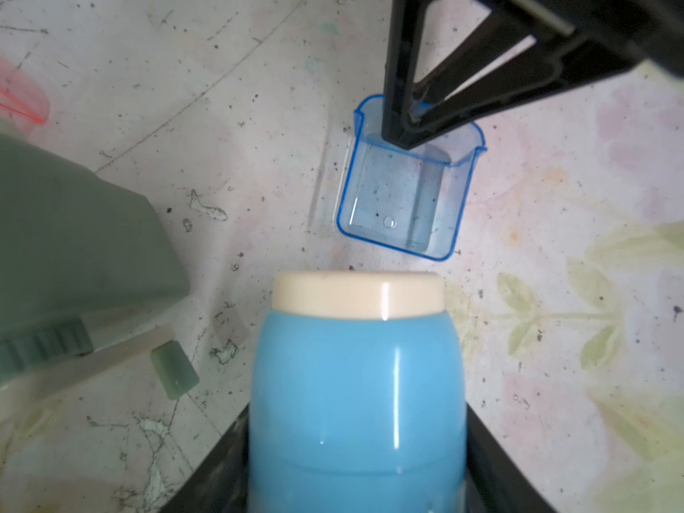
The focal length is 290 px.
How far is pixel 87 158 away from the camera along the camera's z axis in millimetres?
149

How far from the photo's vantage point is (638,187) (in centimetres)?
14.3

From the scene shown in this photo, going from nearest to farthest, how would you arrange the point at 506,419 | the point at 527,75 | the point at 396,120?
1. the point at 527,75
2. the point at 396,120
3. the point at 506,419

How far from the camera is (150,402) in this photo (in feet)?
0.468

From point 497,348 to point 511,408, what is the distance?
2.8cm

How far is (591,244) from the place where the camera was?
0.142 m

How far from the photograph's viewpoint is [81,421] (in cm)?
14.3

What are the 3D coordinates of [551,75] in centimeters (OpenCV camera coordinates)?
(5.8, -4.6, 7.5)

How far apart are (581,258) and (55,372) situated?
0.697 feet

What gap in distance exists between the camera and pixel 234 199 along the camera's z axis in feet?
0.480

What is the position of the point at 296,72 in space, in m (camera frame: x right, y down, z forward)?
(-0.023, -0.090, 0.149)

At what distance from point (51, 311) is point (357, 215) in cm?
11.1

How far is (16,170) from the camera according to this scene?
8.4 centimetres

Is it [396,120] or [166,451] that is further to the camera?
[166,451]

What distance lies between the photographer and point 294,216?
5.72 inches

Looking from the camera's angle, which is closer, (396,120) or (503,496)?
(503,496)

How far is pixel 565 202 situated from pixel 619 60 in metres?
0.094

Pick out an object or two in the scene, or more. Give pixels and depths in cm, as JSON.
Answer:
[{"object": "green sharpener", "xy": [47, 249], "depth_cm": 8.1}, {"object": "floral mat", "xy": [573, 178], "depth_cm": 14.4}]
